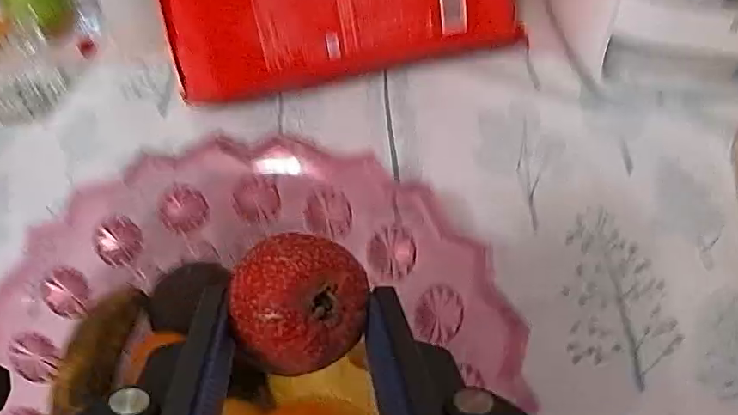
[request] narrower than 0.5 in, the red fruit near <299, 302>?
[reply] No
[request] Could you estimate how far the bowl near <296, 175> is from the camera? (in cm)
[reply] Approximately 29.7 cm.
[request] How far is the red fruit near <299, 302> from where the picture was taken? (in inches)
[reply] Its depth is about 4.1 in.
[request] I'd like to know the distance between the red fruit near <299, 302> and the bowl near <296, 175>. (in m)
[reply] Roughly 0.193 m in a straight line.
